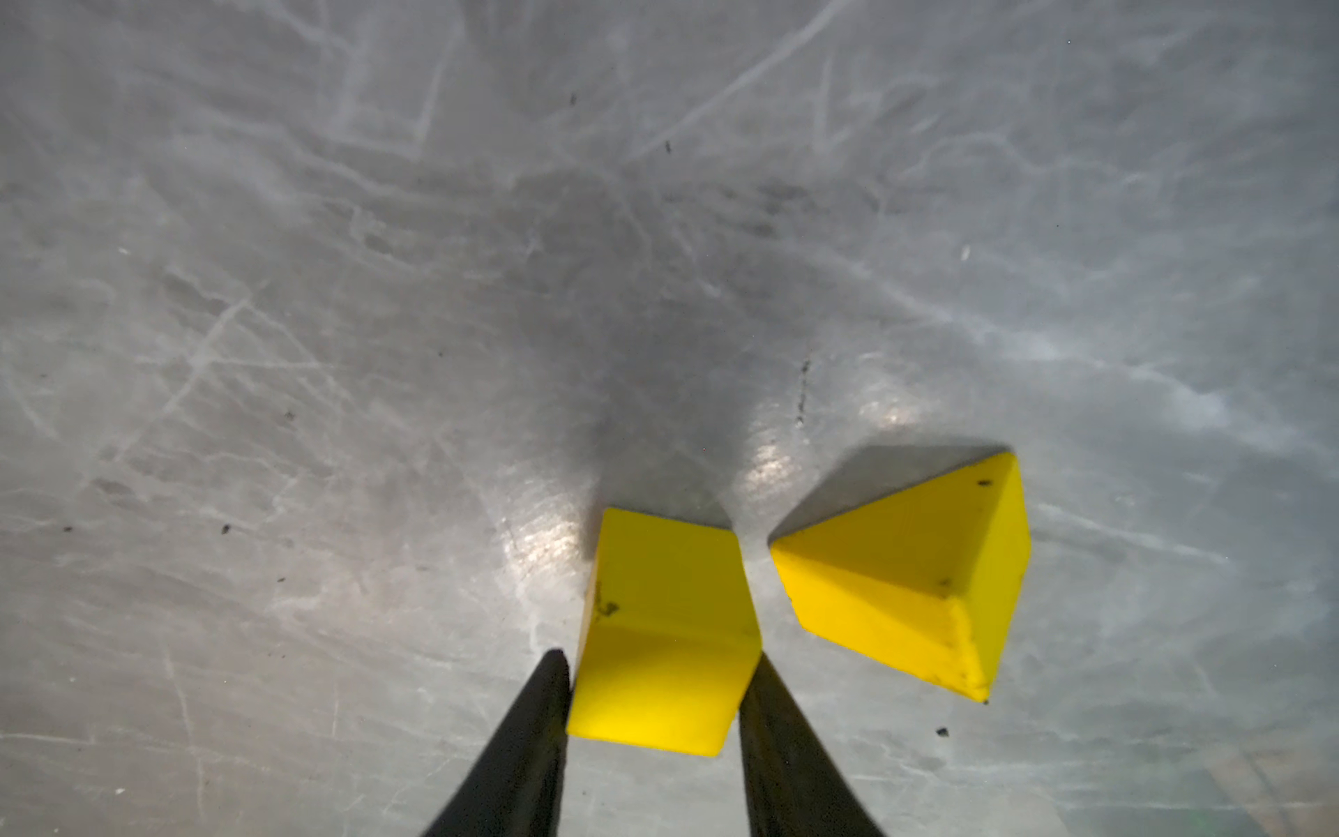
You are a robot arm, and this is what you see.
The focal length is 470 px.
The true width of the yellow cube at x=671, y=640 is 3.1 centimetres.
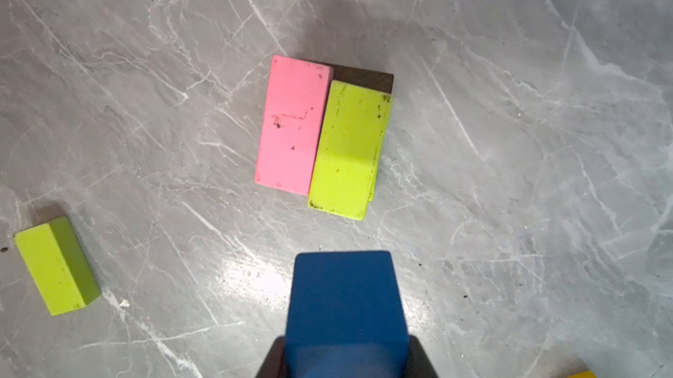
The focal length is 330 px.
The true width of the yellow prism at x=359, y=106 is 3.0 centimetres.
